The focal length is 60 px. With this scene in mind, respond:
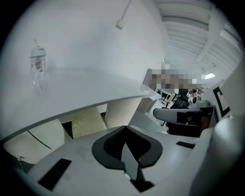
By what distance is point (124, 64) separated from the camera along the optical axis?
70.5cm

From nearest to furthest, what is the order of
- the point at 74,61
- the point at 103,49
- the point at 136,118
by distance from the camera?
the point at 74,61 < the point at 103,49 < the point at 136,118

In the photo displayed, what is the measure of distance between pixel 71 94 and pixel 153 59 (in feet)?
5.192

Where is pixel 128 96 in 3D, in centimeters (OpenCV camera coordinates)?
(2.2, -0.6, 23.5)

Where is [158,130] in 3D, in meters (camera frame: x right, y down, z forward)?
(0.747, 0.677, 1.011)

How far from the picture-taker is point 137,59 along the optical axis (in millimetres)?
804

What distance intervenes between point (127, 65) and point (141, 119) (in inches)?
41.91

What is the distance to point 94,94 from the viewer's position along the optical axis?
0.168 meters

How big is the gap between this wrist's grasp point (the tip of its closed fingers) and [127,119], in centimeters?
43.9

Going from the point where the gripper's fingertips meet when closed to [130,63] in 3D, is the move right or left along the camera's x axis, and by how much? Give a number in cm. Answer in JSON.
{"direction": "right", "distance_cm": 9.1}

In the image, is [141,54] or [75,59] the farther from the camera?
[141,54]

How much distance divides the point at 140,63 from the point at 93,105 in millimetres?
1048

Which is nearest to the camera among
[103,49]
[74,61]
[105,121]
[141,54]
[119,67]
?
[74,61]

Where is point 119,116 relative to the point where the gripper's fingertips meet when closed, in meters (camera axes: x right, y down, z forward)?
(-0.040, 0.103, 0.357)

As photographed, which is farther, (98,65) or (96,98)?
(98,65)

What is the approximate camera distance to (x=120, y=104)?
1.348 feet

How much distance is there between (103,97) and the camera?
0.571ft

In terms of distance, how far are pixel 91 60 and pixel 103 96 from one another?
1.565 ft

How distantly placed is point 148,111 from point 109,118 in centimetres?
176.6

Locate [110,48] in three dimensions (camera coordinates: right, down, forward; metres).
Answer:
(-0.133, -0.504, 0.476)

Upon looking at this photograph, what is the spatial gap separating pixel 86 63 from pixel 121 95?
0.484 m

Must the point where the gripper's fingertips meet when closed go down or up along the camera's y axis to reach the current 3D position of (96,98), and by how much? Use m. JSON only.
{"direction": "up", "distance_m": 0.050}

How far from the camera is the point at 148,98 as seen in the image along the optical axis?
1.291 meters

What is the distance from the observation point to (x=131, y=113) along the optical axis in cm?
47.9

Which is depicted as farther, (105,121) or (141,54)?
(141,54)

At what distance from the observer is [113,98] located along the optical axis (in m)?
0.183

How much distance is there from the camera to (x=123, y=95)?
0.745 ft
